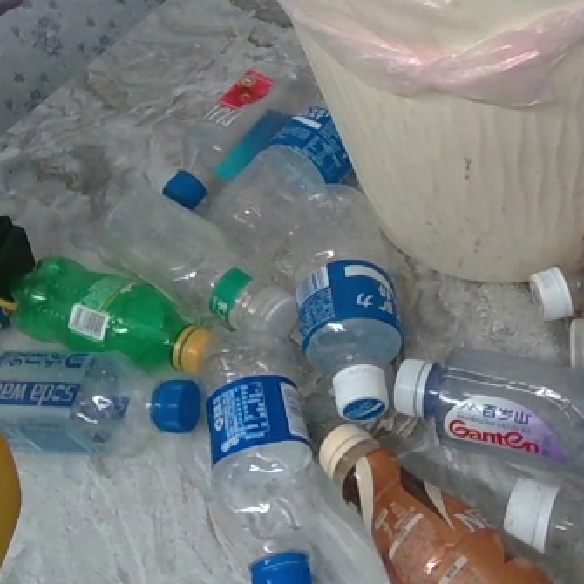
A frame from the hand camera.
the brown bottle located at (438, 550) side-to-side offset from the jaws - right by 0.042m
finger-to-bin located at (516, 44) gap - 0.240m
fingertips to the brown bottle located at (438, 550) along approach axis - 0.141m
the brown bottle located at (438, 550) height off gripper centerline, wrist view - down by 0.202m
